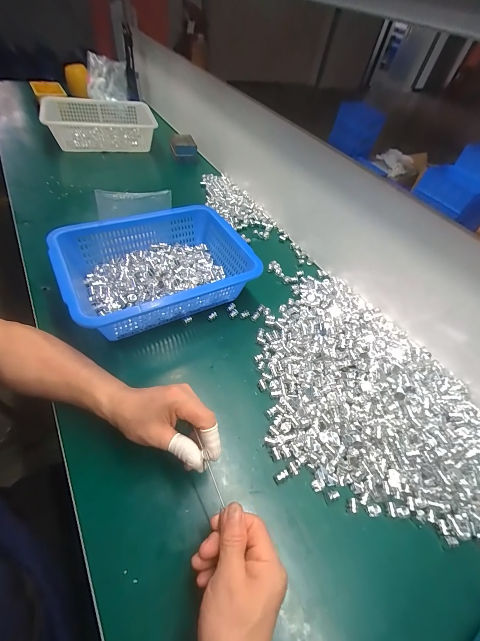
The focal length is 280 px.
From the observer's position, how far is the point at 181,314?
474 mm

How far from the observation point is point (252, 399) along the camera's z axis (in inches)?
16.74

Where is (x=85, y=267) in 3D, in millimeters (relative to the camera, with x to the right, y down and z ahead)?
(-276, -95, 499)

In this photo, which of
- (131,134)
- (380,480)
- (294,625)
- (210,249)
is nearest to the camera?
(294,625)

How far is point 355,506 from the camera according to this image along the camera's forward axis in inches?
13.58

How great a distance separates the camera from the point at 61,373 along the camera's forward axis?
333 millimetres

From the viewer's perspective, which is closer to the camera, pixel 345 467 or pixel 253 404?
pixel 345 467

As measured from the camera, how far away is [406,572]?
321 millimetres

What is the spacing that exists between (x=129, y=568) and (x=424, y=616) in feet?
1.044

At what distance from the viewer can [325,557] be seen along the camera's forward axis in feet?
1.055

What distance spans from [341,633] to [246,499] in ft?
0.492

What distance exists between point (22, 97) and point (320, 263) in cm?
121.0

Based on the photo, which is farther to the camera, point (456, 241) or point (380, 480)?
point (456, 241)

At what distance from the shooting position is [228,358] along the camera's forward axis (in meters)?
0.468

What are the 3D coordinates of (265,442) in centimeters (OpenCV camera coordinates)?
(3.5, 16.8, 38.3)

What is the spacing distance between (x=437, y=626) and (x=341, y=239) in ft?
1.965

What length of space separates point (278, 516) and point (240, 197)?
72.7 cm

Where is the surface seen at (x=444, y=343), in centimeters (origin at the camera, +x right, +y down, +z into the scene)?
(35.2, 4.0, 47.8)

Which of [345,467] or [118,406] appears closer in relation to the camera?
[118,406]

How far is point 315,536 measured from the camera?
33.3 centimetres

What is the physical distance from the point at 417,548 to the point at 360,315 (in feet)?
1.075

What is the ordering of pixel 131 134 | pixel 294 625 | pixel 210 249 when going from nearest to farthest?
pixel 294 625 < pixel 210 249 < pixel 131 134

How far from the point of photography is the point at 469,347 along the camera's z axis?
0.452m
